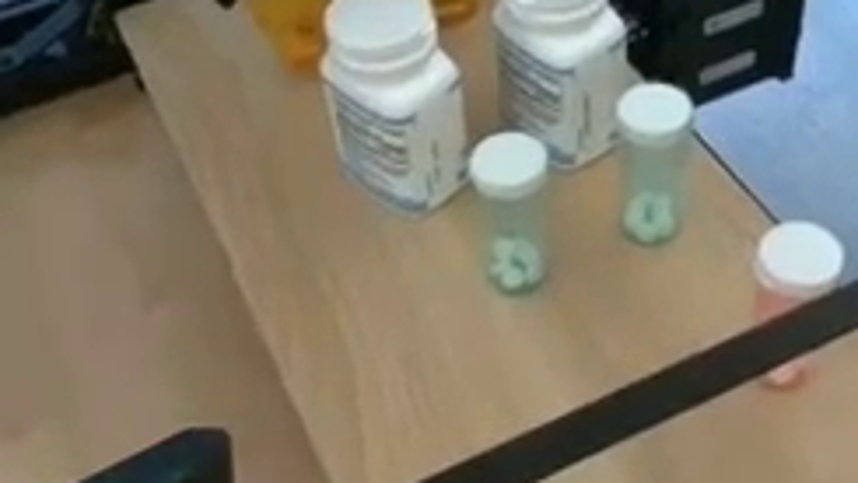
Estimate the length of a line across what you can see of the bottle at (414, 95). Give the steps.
Physical size ~ 5.1 cm
Opposite edges: (329, 104), (462, 91)
Apparent size = sqrt((462 - 329)**2 + (104 - 91)**2) = 134 px
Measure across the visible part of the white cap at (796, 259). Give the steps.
Physical size ~ 2.6 cm
Opposite edges: (758, 259), (845, 259)
Apparent size = 845 - 758 = 87 px
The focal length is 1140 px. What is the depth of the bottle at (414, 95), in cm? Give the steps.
Distance from the camera = focal length * physical size / apparent size = 1140 * 5.1 / 134 = 43.4 cm
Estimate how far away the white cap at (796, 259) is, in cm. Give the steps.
Distance from the camera = focal length * physical size / apparent size = 1140 * 2.6 / 87 = 34.1 cm
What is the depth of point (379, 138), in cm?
42.9
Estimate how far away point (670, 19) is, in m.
0.734
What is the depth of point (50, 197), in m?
0.547
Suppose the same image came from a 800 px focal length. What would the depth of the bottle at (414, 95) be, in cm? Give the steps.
Distance from the camera = focal length * physical size / apparent size = 800 * 5.1 / 134 = 30.4 cm
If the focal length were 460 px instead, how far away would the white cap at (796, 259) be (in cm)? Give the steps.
Distance from the camera = focal length * physical size / apparent size = 460 * 2.6 / 87 = 13.7 cm
